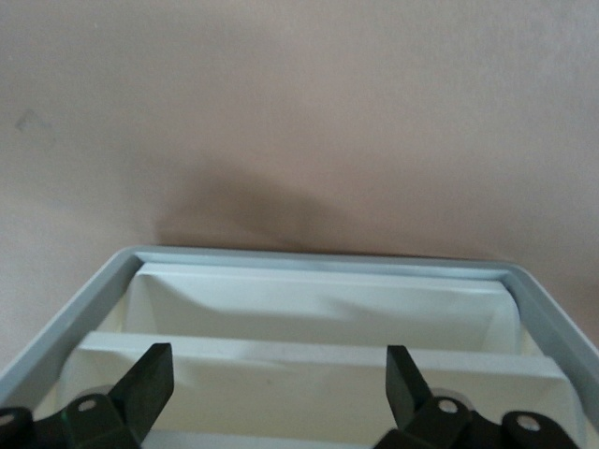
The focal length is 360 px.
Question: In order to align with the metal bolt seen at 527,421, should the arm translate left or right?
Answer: Right

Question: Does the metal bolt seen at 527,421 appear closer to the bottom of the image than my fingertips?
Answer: Yes

